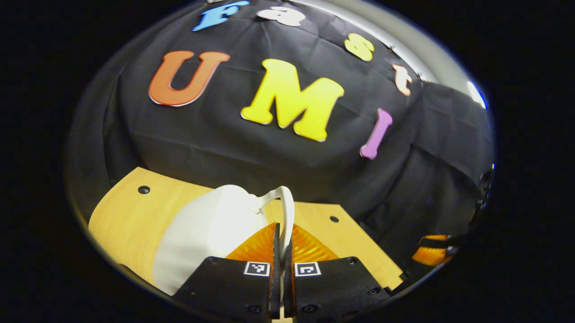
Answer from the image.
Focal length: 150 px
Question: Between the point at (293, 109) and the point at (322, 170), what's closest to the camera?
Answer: The point at (293, 109)

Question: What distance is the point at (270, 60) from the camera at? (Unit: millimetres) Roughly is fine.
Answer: 376 millimeters

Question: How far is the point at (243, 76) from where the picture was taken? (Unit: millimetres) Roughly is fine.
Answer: 383 millimeters

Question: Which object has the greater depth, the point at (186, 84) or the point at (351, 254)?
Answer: The point at (351, 254)

